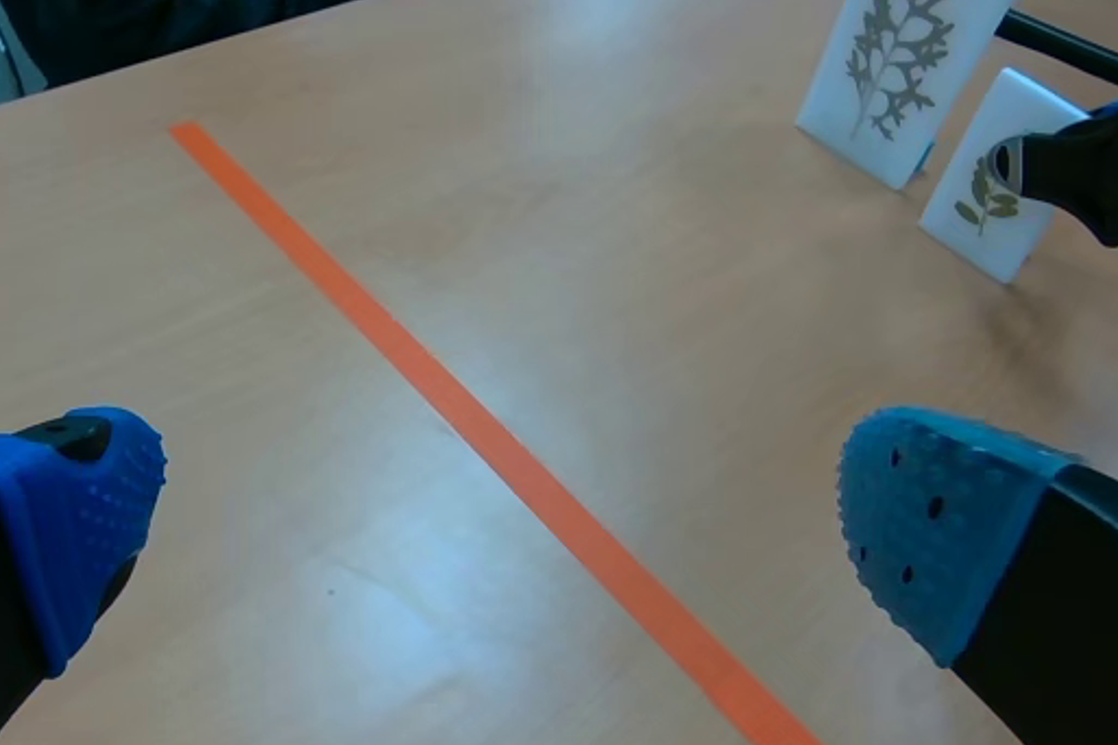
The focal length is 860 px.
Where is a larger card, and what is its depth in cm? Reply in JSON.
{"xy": [912, 29], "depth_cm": 47.5}
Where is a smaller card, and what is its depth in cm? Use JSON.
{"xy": [1001, 242], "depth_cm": 44.8}
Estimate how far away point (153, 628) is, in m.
0.325
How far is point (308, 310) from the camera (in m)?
0.433
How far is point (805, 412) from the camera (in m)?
0.393
